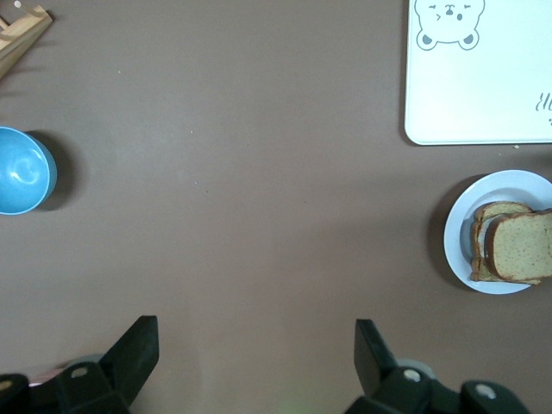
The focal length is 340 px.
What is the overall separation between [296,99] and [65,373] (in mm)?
521

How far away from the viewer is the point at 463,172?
1.930ft

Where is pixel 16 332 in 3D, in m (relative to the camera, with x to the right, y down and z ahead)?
(-0.477, 0.222, 0.604)

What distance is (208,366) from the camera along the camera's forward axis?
0.628 meters

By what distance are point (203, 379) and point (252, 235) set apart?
11.60 inches

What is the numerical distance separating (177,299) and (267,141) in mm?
326

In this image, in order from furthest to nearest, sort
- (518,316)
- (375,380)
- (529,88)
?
1. (518,316)
2. (529,88)
3. (375,380)

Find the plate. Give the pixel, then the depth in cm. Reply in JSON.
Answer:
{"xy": [461, 234], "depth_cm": 58.8}

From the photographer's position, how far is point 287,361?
633mm

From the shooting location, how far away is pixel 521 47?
555mm

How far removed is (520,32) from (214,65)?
1.673ft

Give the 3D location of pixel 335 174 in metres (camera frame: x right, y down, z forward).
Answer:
(0.098, -0.063, 0.580)

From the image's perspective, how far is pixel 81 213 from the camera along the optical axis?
57.5 cm

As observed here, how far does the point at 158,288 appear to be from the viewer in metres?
0.601

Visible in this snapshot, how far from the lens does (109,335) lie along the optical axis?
612 mm

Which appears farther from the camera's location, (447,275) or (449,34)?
(447,275)

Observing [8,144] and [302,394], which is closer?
[8,144]

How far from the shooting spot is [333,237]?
0.598 metres
